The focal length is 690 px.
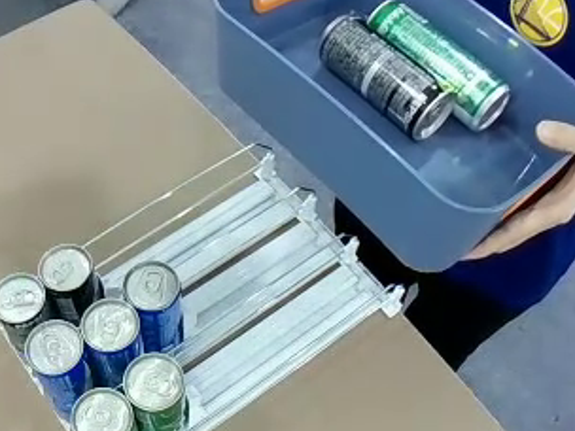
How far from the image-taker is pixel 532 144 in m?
0.579

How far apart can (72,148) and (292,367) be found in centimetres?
40.1

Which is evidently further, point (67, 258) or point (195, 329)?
point (195, 329)

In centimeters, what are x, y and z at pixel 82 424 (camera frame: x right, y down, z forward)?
(-16.6, 16.9, 51.5)

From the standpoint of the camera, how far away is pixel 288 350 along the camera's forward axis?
0.720 meters

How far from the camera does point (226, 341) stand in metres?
0.717

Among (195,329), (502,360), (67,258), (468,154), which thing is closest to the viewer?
(468,154)

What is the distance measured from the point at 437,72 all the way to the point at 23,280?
16.37 inches

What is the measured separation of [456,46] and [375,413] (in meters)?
0.380

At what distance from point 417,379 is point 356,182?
29.3 cm

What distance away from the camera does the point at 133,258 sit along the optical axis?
2.510ft

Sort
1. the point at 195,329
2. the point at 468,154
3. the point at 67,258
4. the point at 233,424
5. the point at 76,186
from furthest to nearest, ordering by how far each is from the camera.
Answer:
the point at 76,186 → the point at 195,329 → the point at 233,424 → the point at 67,258 → the point at 468,154

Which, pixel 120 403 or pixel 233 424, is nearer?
pixel 120 403

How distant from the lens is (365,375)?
0.719 metres

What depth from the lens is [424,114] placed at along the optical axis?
545 mm

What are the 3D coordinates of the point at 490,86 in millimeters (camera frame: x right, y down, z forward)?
(170, -110, 545)

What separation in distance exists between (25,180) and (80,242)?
0.124 m

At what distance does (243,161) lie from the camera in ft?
2.817

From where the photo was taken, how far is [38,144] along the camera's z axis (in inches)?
33.29

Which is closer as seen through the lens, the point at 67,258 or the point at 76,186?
the point at 67,258

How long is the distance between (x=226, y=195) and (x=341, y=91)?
28.0cm

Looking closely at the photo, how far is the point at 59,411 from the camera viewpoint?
63.2cm

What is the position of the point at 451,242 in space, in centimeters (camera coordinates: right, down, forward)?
(12.0, 1.8, 48.9)
